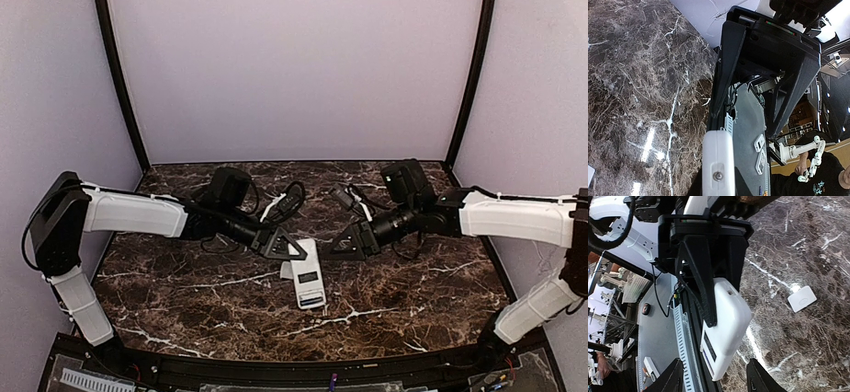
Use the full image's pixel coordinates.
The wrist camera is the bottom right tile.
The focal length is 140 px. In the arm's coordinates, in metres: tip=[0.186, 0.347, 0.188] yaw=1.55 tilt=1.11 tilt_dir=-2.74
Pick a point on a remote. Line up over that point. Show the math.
Remote: pixel (729, 318)
Spot straight below the gripper: (780, 360)
Offset right in the picture ~ 0.015 m, ignoring height (the point only appears left of the landing spot because of the viewpoint)
Offset up in the picture ~ 0.033 m
Picture right, in the arm's axes = (cos(yaw), sin(yaw)) = (cos(1.55), sin(1.55)) = (0.021, 1.000)
Picture up, in the arm's axes = (-sin(yaw), cos(yaw)) = (-1.000, 0.021)
Move = offset right * picture right + offset up * picture up = 0.015 * (0.021, 1.000) + 0.033 * (-1.000, 0.021) = (-0.033, 0.016) m
Goal = tip + move = (0.186, 0.347) + (-0.033, 0.016) = (0.153, 0.363) m
Length of the move = sqrt((-0.033)**2 + 0.016**2) = 0.037 m
Lined up before the move (within 0.02 m)? 0.037 >= 0.02, so no
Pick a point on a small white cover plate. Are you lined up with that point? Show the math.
Small white cover plate: pixel (801, 299)
Spot straight below the gripper: (780, 360)
Offset right in the picture ~ 0.062 m
Offset up in the picture ~ 0.101 m
Picture right, in the arm's axes = (cos(yaw), sin(yaw)) = (cos(1.55), sin(1.55)) = (0.021, 1.000)
Picture up, in the arm's axes = (-sin(yaw), cos(yaw)) = (-1.000, 0.021)
Move = offset right * picture right + offset up * picture up = 0.062 * (0.021, 1.000) + 0.101 * (-1.000, 0.021) = (-0.100, 0.064) m
Goal = tip + move = (0.186, 0.347) + (-0.100, 0.064) = (0.086, 0.411) m
Length of the move = sqrt((-0.100)**2 + 0.064**2) = 0.119 m
Lined up (within 0.02 m)? 0.119 >= 0.02, so no
